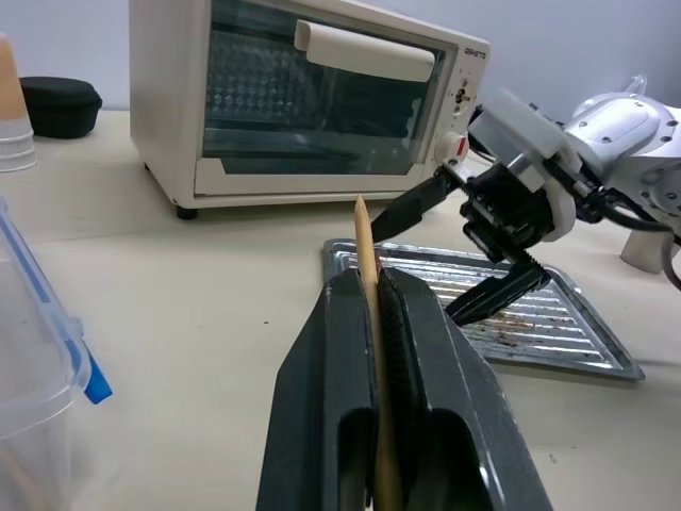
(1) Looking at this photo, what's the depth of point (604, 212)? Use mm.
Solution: 235
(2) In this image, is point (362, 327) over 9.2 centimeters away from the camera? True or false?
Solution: false
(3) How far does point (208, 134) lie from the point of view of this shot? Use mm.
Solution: 361
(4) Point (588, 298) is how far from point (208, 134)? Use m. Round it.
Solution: 0.40
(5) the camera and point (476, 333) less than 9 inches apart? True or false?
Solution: false
